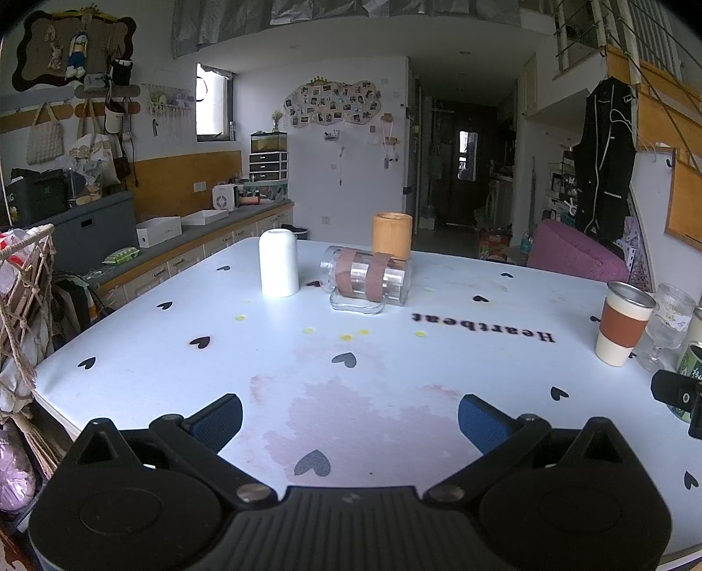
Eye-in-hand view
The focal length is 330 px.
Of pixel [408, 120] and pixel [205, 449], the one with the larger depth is pixel [408, 120].
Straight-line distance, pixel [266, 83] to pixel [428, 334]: three hundred twenty-two centimetres.
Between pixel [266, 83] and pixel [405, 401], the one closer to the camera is pixel [405, 401].
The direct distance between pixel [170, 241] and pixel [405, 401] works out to one hundred eighty-one centimetres.
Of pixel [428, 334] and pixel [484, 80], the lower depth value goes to pixel [428, 334].
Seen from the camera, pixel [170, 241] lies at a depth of one hundred sixty-five centimetres.
